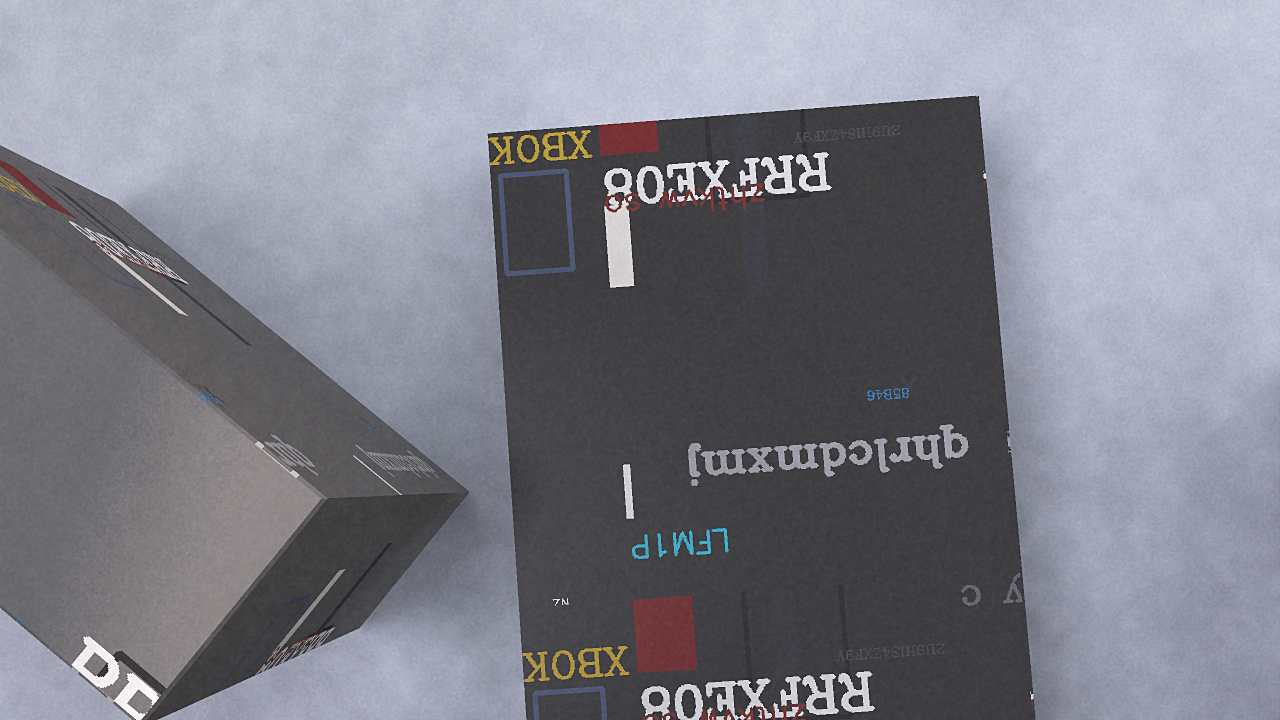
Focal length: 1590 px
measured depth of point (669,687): 492 millimetres.
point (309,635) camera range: 434 millimetres.
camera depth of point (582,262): 503 millimetres.
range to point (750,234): 502 millimetres.
